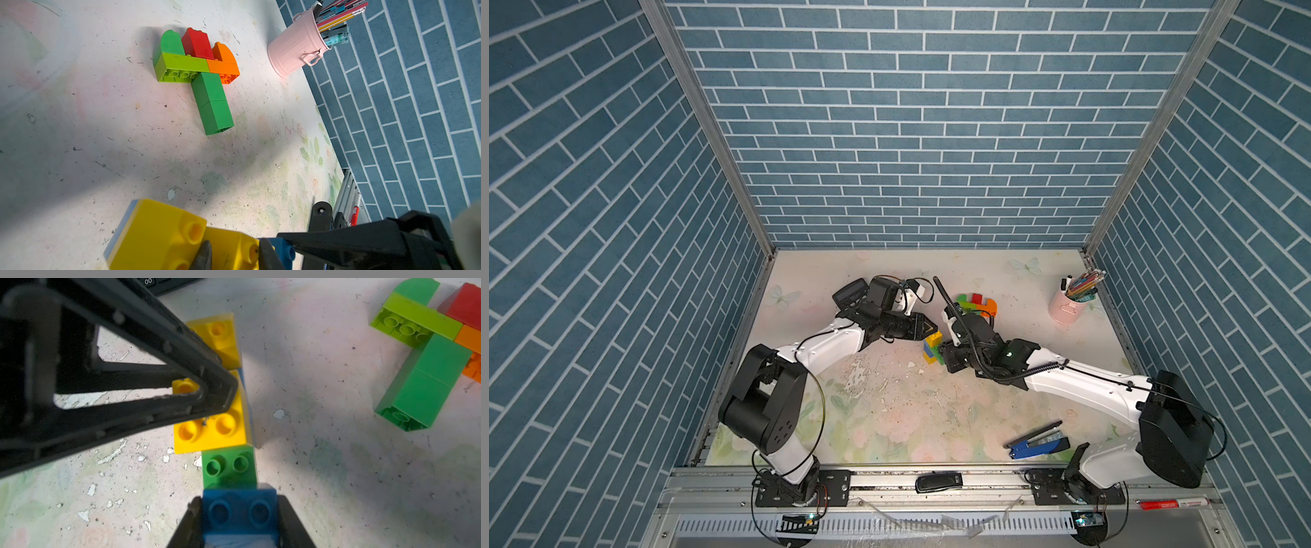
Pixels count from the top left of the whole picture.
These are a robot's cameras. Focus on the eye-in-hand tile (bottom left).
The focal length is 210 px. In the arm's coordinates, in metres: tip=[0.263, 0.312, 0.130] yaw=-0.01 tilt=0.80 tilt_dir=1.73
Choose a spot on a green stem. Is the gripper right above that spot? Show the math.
Green stem: pixel (439, 347)
Going straight down, the gripper lands at: (236, 504)
Offset right in the image ≈ 0.169 m
Offset up in the image ≈ 0.111 m
Image right, in the arm's axes = (cos(yaw), sin(yaw)) = (cos(-0.01), sin(-0.01)) = (1.000, -0.010)
Image up, in the arm's axes = (-sin(yaw), cos(yaw)) = (0.010, 1.000)
Move = offset right · image right + offset up · image up = 0.169 · (1.000, -0.010) + 0.111 · (0.010, 1.000) = (0.170, 0.109) m
Goal = tip + move = (0.263, 0.312) + (0.170, 0.109) = (0.433, 0.421) m
Length of the move = √(0.170² + 0.109²) = 0.202 m
Lined up (within 0.02 m)? 0.202 ≥ 0.02, so no
